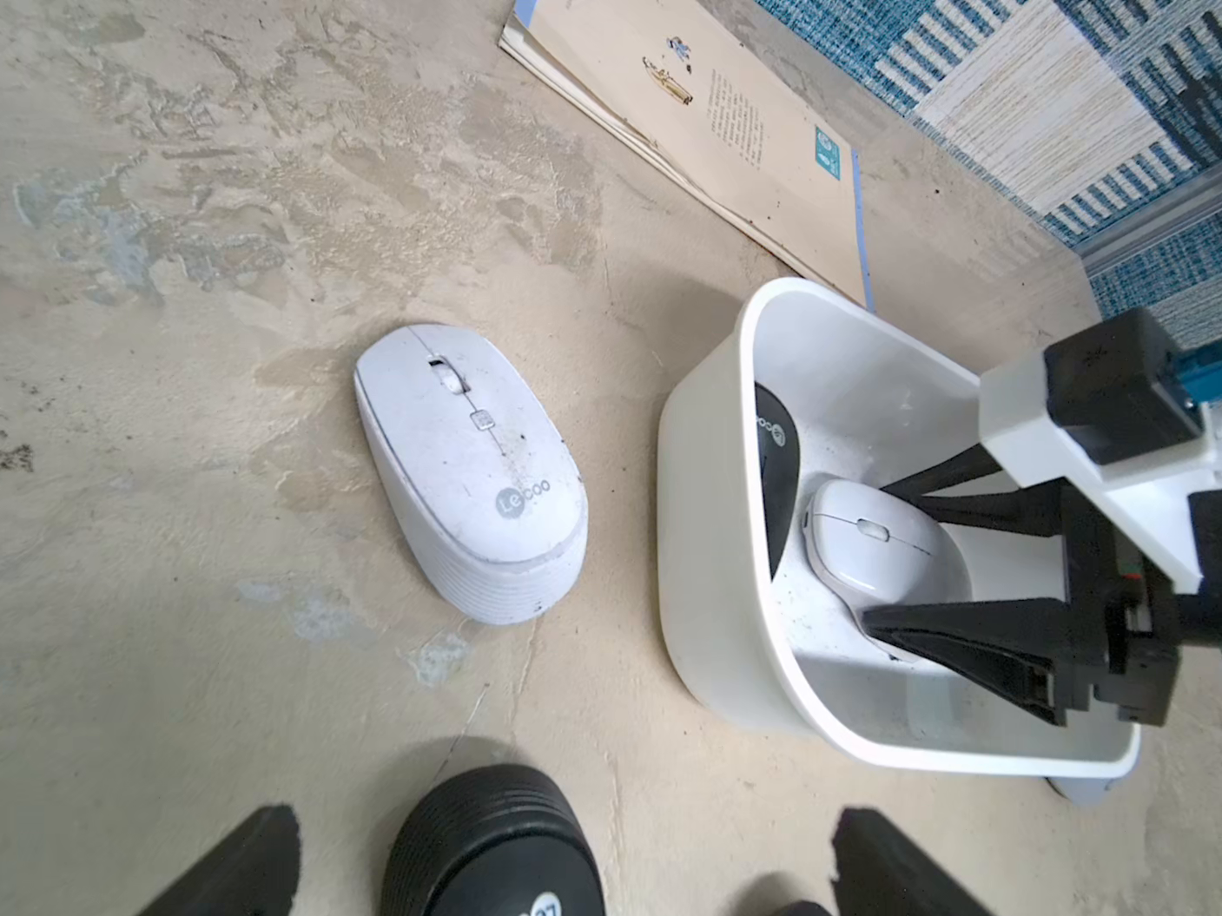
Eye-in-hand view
Prompt: Does a 3 centimeters opening suffice to grasp the white mouse seen at [881, 551] across its width? True or false?
Response: False

Prompt: Which sits further from the lens, the white mouse seen at [881, 551] or the black mouse seen at [492, 906]?
Response: The white mouse is further away.

Prompt: Tell me how far it is between the white mouse seen at [881, 551] and the black mouse seen at [492, 906]. [cm]
Response: Somewhere around 22.0 centimeters.

Prompt: How far is the shallow white plastic storage box from me, looking through this camera? [cm]
Response: 16.3 centimeters or so.

